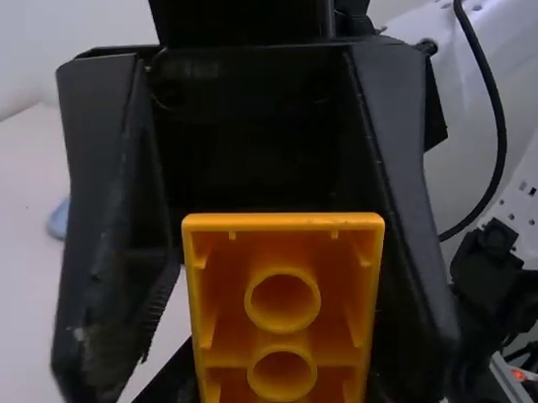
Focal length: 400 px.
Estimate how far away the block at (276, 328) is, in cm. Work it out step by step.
Actual span ≈ 3.2 cm
Opposite edges: (193, 328), (372, 328)
Span in pixels = 372 − 193 = 179 px
Depth = focal length × actual span ÷ span in pixels = 400 × 3.2 ÷ 179 = 7.2 cm
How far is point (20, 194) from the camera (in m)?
0.543
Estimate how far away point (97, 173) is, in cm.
7.4
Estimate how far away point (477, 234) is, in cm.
40.0
